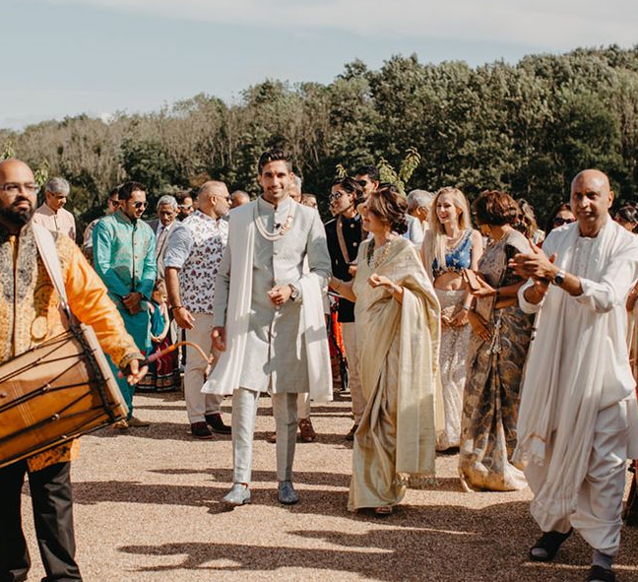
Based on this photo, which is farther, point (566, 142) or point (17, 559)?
point (566, 142)

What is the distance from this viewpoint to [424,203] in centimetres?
964

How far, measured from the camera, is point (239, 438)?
21.7ft

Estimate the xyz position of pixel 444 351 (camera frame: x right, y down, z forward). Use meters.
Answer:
(1.16, 0.56, 8.42)

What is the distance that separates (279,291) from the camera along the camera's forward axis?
6393mm

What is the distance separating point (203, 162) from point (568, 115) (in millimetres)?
22238

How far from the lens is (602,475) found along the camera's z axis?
493 cm

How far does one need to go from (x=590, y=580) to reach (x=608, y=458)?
0.65 meters

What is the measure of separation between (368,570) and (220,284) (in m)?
2.51

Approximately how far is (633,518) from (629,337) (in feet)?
12.9

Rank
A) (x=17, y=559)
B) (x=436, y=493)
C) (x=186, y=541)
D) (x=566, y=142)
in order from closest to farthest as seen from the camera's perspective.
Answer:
(x=17, y=559)
(x=186, y=541)
(x=436, y=493)
(x=566, y=142)

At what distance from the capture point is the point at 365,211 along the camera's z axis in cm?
672

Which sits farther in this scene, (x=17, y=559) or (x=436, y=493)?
(x=436, y=493)

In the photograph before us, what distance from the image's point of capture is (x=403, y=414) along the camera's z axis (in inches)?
254

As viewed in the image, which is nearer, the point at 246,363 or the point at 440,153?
the point at 246,363

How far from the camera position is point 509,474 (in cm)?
699

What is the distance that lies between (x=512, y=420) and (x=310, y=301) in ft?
5.99

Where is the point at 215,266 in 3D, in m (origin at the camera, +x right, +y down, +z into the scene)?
(-1.07, -0.25, 9.38)

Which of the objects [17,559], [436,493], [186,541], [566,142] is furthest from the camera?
[566,142]

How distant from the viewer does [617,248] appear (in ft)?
16.6

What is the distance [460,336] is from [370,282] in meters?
2.32

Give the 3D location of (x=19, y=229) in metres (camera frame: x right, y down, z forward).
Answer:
(-1.51, -0.31, 4.60)

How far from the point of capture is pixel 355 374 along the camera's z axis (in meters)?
8.71
